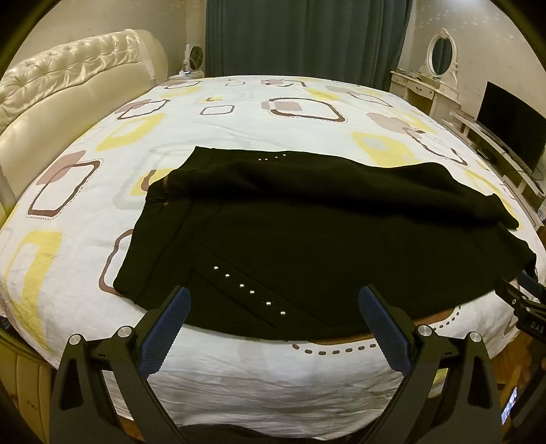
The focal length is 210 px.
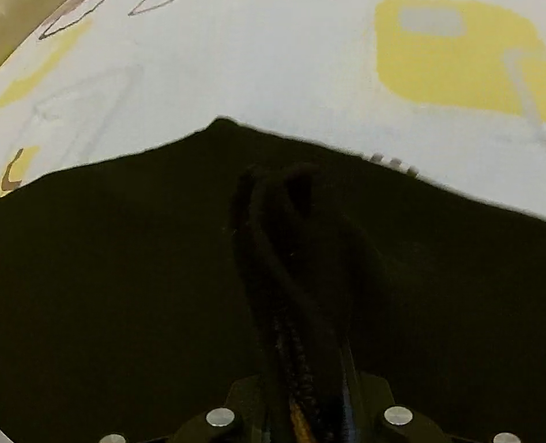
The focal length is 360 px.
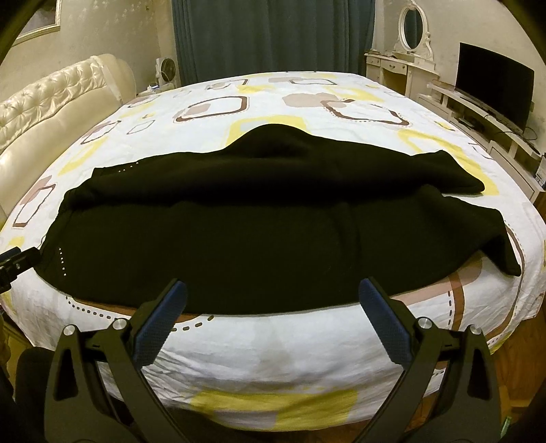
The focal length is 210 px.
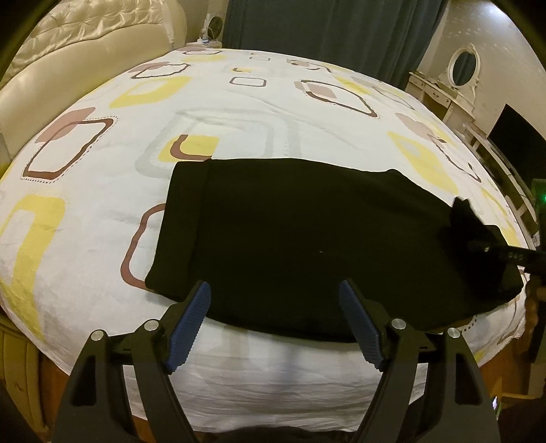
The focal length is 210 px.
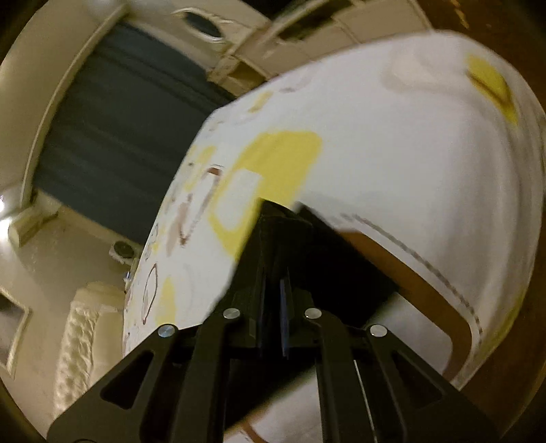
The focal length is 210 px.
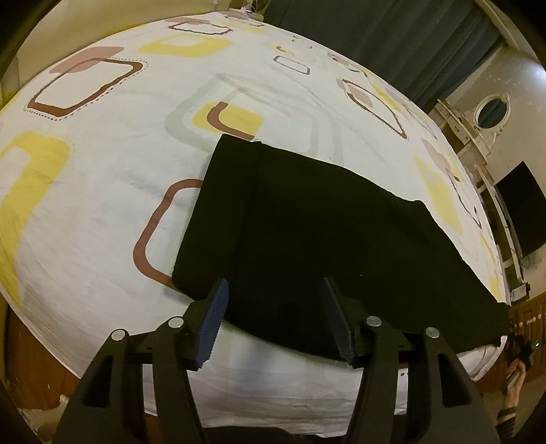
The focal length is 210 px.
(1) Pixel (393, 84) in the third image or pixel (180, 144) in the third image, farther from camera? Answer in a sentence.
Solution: Seen from the camera, of pixel (393, 84) in the third image and pixel (180, 144) in the third image the further one is pixel (393, 84) in the third image.
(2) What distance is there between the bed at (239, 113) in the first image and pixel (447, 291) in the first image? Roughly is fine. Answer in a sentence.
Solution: The vector from the bed at (239, 113) in the first image to pixel (447, 291) in the first image has a length of 65 centimeters.
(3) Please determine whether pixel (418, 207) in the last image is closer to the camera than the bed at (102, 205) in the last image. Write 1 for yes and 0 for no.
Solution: 0
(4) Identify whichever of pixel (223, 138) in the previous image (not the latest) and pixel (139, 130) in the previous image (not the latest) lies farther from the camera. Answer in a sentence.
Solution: Of pixel (223, 138) in the previous image (not the latest) and pixel (139, 130) in the previous image (not the latest), the one sitting further away is pixel (139, 130) in the previous image (not the latest).
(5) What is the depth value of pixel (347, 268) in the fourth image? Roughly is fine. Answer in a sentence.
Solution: The range from the camera to pixel (347, 268) in the fourth image is 19 centimeters.
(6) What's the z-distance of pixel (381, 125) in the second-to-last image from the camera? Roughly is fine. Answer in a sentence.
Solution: The estimated depth of pixel (381, 125) in the second-to-last image from the camera is 19 centimeters.
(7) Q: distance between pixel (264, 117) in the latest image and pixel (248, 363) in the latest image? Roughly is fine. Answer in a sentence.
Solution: Between pixel (264, 117) in the latest image and pixel (248, 363) in the latest image, the distance is 29 centimeters.
